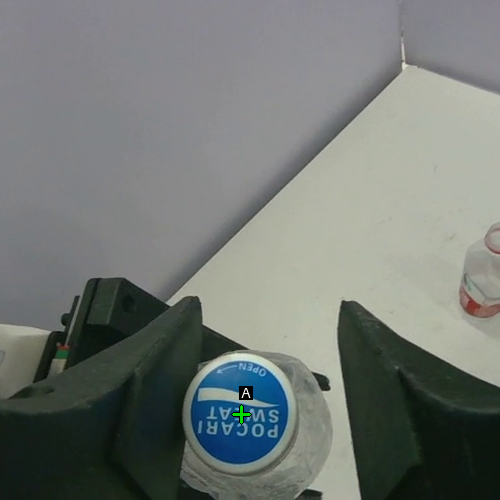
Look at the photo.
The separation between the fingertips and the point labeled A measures 4.5 centimetres.
